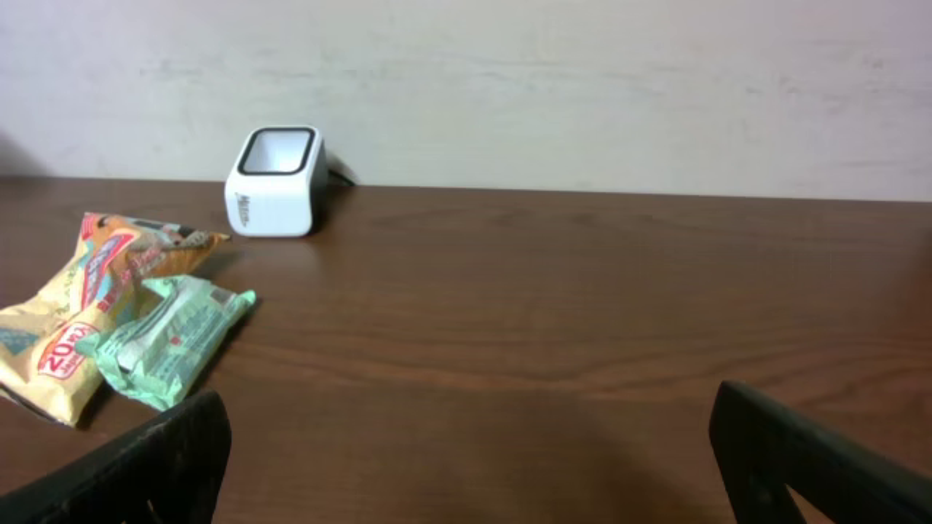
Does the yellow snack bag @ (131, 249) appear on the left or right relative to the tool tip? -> That's left.
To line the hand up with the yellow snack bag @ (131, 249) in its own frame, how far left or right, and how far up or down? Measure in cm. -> It's 25.7 centimeters left and 7.2 centimeters down in the gripper's frame.
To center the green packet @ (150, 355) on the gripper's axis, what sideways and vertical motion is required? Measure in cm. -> In the end effector's frame, pointing the fingers straight at the green packet @ (150, 355) calls for a shift of 20.0 centimeters left and 10.9 centimeters down.
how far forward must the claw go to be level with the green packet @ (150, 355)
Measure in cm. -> Looks like 17.4 centimeters.
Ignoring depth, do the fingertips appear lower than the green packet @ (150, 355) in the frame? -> Yes.
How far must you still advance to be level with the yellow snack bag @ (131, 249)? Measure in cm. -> 26.0 centimeters ahead.
